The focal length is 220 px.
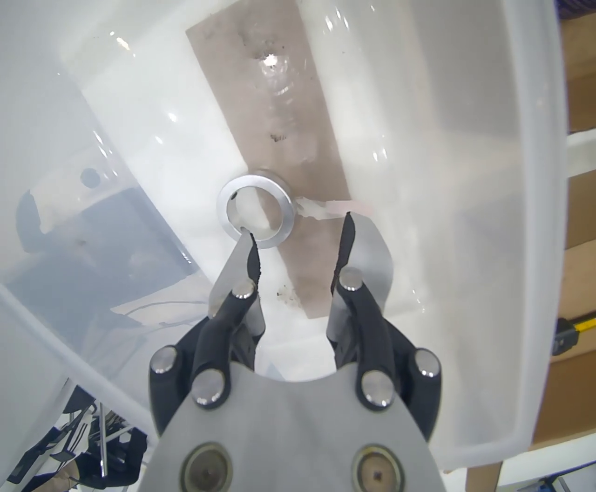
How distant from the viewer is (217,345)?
0.068 meters

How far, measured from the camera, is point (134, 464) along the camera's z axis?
1.590 meters

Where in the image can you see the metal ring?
[284, 223]

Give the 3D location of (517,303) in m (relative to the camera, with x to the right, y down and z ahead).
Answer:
(0.178, 0.053, 0.170)

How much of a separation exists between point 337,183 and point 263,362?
0.649 feet

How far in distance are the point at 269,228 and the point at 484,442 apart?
0.595 feet

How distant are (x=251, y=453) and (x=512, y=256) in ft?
0.652

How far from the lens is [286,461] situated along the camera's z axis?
1.79 inches

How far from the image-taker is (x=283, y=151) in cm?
13.4

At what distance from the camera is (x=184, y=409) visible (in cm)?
5.3

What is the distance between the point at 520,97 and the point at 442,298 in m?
0.141

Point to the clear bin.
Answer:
(535, 232)

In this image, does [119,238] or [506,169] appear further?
[119,238]

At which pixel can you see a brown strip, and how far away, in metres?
(275, 117), 0.125 metres

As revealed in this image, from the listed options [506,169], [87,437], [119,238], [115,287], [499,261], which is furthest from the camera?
[87,437]

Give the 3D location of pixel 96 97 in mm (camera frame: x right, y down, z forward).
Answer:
(-125, -87, 127)

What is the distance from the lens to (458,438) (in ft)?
0.399

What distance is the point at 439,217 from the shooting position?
5.68 inches

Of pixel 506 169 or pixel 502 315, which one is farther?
pixel 502 315

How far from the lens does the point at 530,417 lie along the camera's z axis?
0.105 m
